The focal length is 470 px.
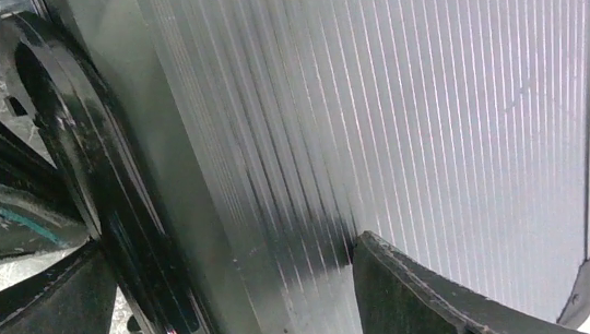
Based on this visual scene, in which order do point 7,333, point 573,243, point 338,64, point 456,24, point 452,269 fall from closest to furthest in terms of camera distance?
point 7,333 < point 338,64 < point 456,24 < point 452,269 < point 573,243

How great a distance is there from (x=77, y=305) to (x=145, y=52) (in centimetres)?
5.9

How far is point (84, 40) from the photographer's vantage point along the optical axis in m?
0.098

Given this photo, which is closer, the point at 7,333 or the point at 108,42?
the point at 7,333

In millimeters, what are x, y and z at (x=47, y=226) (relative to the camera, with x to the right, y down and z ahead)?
(-69, 17, 125)

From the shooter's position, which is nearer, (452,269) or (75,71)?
(75,71)

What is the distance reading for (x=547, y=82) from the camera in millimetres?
199

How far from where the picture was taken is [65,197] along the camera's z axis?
131mm

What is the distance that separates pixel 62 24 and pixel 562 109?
0.194 meters

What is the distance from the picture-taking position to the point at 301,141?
128mm

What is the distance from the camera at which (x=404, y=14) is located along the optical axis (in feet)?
0.476

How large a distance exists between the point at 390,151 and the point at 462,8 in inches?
2.06

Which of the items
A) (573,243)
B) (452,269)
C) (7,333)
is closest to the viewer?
(7,333)

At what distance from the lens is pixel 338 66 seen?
0.131 m

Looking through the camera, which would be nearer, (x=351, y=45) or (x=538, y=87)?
(x=351, y=45)

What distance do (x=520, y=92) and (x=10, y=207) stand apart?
178 mm

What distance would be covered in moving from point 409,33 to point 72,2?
96 millimetres

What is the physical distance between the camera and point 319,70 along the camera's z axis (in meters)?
0.128

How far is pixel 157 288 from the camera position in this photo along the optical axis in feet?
0.375

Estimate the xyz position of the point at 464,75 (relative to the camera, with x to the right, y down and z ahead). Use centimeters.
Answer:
(5.6, -3.0, 16.7)

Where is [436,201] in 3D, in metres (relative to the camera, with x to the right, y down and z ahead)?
(0.049, 0.012, 0.172)

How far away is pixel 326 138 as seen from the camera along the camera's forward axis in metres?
0.133

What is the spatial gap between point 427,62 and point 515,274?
11.5 centimetres
